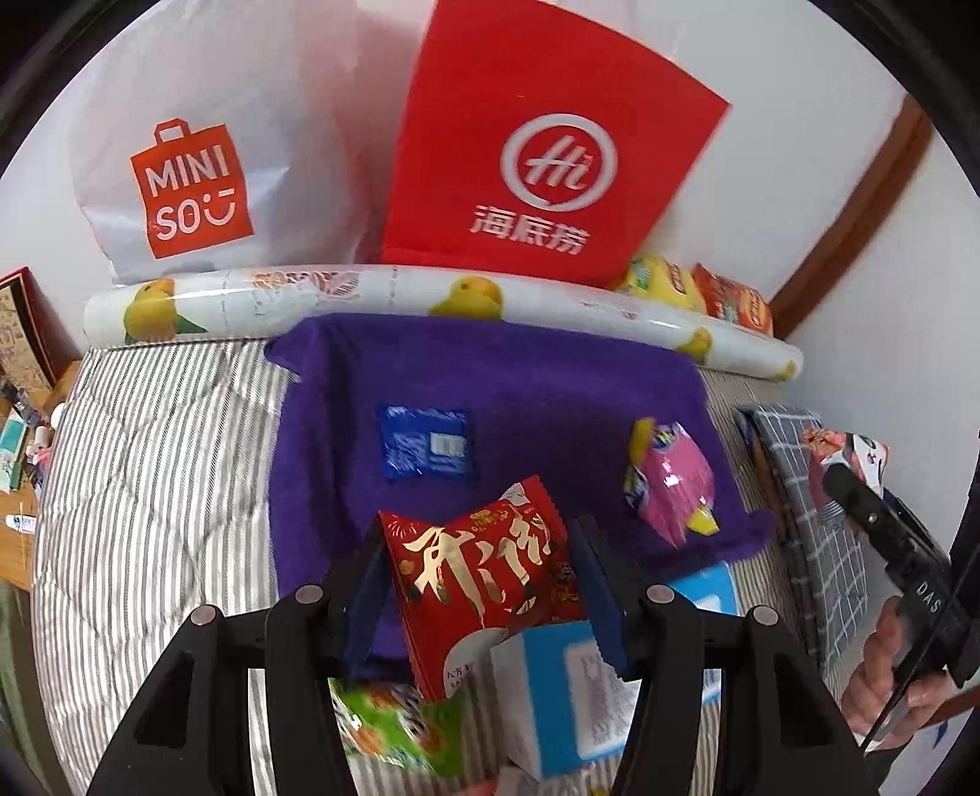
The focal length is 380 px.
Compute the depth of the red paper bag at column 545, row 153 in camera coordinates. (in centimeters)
Close to 20.9 cm.
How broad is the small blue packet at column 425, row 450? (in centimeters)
About 5.6 cm.
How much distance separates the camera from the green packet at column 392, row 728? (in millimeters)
121 mm.
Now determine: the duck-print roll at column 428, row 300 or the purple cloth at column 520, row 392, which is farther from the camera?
It's the purple cloth.
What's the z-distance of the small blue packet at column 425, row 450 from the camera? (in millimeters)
Roughly 226 mm from the viewpoint.
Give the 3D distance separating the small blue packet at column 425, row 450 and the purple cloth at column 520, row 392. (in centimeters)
Approximately 9.9 cm.
